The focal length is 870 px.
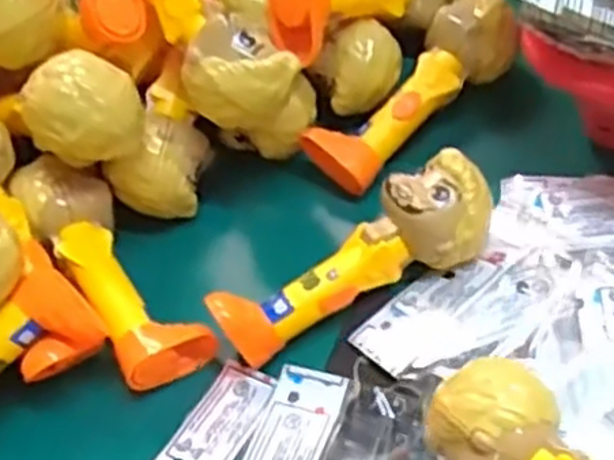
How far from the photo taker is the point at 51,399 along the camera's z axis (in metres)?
0.374

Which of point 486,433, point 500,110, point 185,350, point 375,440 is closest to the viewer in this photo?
point 486,433

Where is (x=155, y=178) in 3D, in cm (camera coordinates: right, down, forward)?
(-6.5, -2.2, 39.9)

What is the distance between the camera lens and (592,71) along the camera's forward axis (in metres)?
0.345

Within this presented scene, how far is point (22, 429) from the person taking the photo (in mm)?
372

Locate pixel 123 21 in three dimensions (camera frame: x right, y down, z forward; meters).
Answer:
(-0.078, -0.089, 0.396)

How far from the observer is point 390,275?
1.196 ft

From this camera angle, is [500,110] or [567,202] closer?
[567,202]

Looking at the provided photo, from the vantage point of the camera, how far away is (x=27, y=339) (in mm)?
355

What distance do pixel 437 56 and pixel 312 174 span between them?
0.084 metres

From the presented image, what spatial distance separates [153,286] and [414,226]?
0.138m

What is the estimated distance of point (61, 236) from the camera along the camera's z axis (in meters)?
0.399

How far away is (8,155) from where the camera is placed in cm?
39.1

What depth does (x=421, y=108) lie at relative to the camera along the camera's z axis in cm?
41.3

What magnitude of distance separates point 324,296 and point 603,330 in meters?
0.114

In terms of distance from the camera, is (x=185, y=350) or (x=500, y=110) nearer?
(x=185, y=350)

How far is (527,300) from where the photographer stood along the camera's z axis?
1.157ft

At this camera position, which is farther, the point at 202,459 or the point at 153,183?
the point at 153,183

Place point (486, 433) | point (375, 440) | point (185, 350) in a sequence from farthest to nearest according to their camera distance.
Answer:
point (185, 350) → point (375, 440) → point (486, 433)

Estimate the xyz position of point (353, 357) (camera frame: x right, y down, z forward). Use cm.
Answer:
(1.9, 5.3, 35.9)

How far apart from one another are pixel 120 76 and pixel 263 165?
3.45 inches

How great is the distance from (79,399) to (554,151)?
242 mm

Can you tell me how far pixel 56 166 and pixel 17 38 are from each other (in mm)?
56
